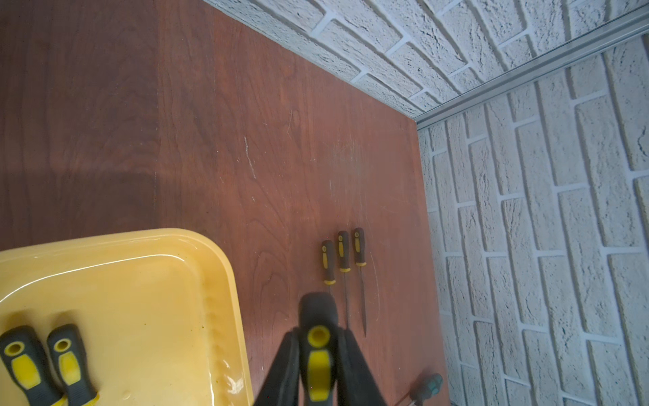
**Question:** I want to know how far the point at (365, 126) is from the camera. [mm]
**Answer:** About 480mm

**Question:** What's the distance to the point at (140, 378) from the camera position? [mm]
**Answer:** About 200mm

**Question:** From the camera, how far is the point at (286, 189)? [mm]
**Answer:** About 330mm

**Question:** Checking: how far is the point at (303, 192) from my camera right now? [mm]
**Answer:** About 348mm

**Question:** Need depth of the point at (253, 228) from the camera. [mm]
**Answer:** About 289mm

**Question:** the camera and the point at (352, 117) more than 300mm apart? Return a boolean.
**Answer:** True

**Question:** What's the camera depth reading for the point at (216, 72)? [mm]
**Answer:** About 290mm

